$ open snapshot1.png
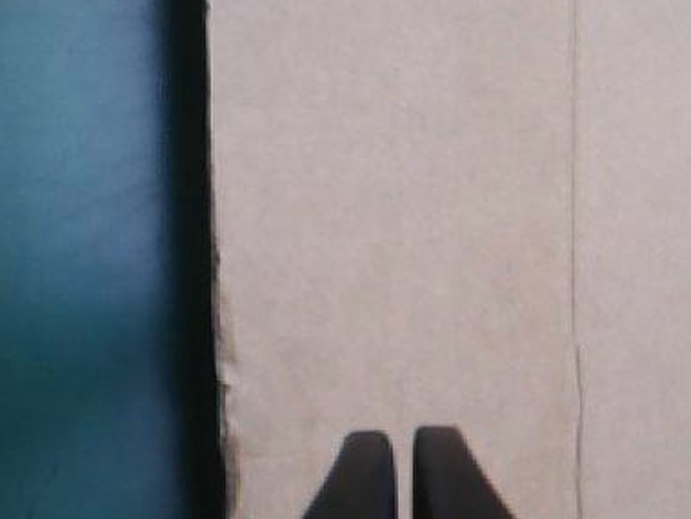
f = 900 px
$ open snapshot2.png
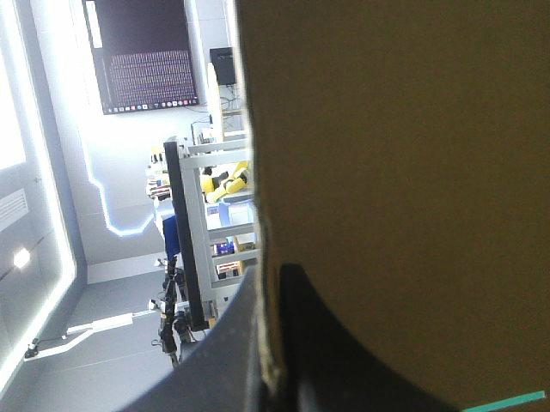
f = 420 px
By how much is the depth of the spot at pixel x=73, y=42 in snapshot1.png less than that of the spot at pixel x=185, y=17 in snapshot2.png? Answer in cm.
411.6 cm
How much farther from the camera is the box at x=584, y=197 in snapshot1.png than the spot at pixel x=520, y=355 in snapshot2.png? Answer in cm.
7.0 cm
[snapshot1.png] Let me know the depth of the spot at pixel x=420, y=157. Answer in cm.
About 20.9 cm
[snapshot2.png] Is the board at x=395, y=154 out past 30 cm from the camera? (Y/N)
N
